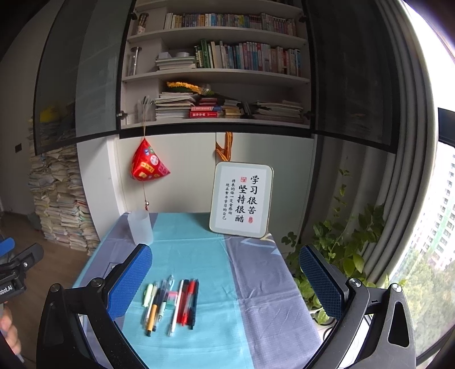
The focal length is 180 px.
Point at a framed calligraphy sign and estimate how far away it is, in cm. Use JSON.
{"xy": [241, 200], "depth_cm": 56.5}
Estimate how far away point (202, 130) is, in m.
0.790
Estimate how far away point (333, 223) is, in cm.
57.9
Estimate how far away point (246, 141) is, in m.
0.808
